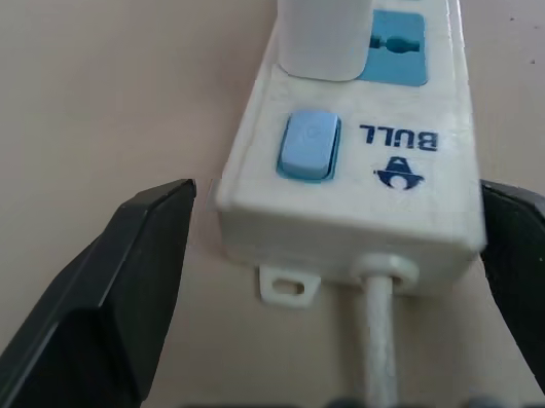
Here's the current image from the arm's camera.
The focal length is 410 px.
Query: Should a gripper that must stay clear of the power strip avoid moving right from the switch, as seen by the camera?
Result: Yes
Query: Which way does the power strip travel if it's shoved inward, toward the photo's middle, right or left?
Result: Left
